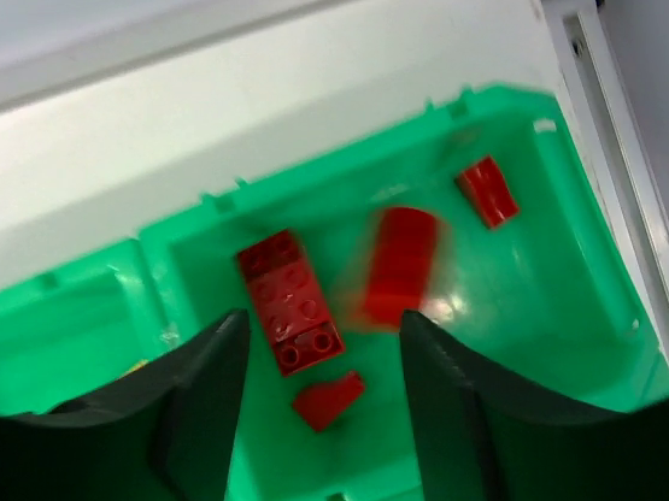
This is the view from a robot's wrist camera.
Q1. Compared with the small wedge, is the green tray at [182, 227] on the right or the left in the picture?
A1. Left

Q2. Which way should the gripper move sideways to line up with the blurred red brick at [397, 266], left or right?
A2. Right

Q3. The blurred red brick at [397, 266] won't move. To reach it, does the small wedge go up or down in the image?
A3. Up

